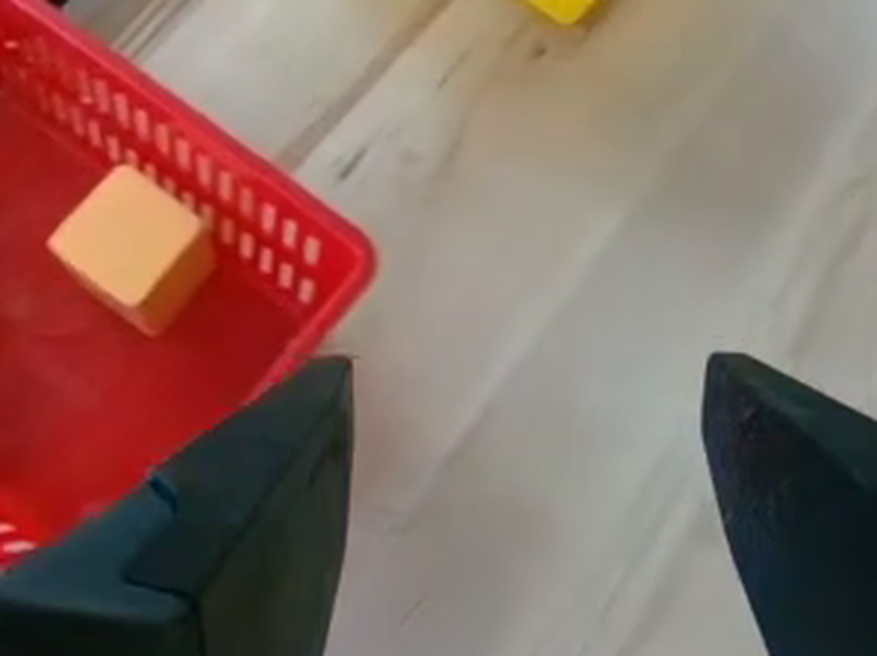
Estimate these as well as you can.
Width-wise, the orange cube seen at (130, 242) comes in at 0.036 metres.
